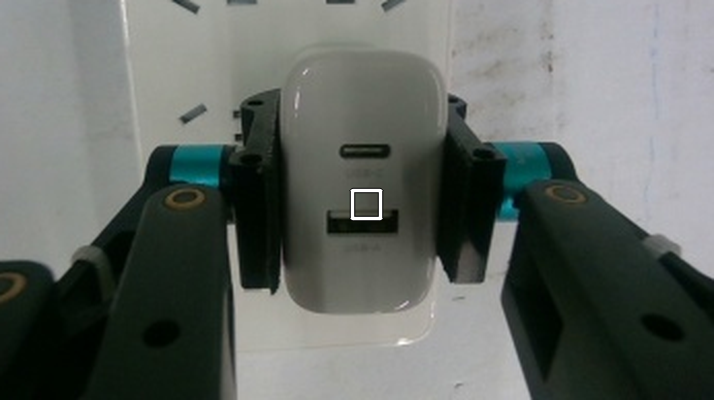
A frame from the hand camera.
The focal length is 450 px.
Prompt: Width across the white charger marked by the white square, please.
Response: It measures about 3.1 cm.

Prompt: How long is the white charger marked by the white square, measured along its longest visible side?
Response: Roughly 5.5 cm at its longest.

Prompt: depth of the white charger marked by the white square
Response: Approximately 8.9 cm.

